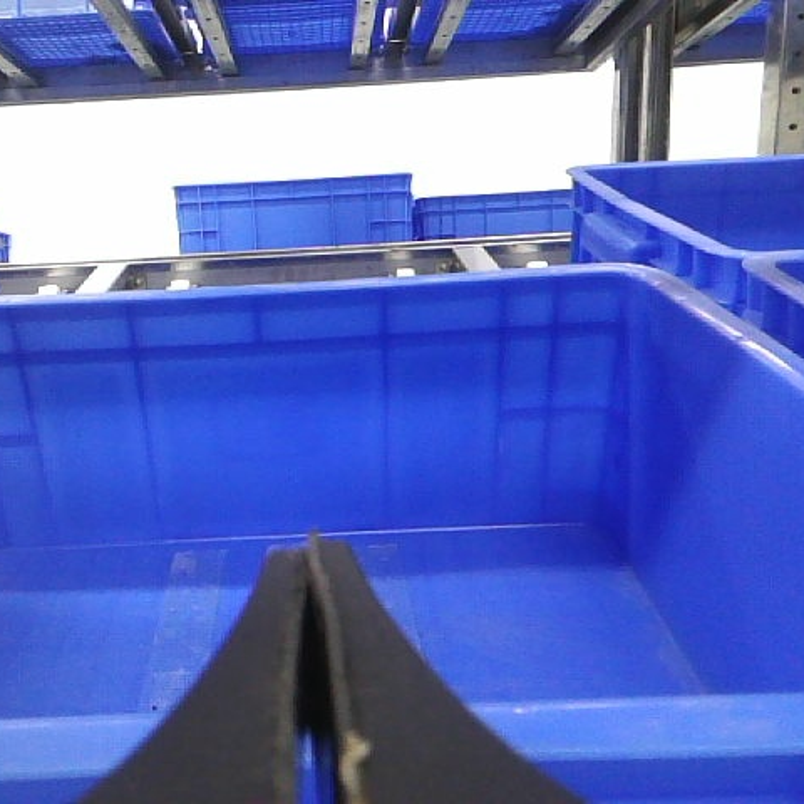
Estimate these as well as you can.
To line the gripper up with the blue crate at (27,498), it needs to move 17 centimetres left.
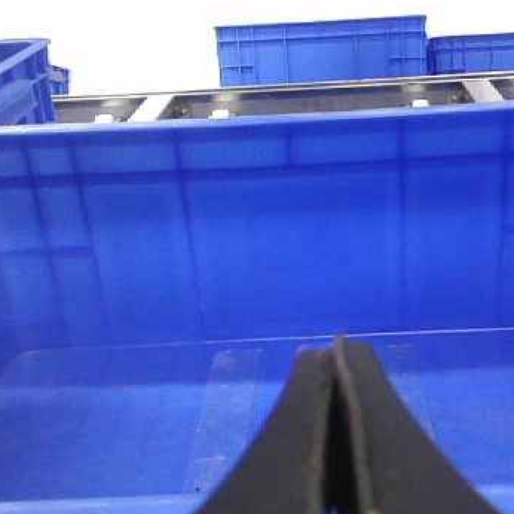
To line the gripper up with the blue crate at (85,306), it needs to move 17 centimetres left.
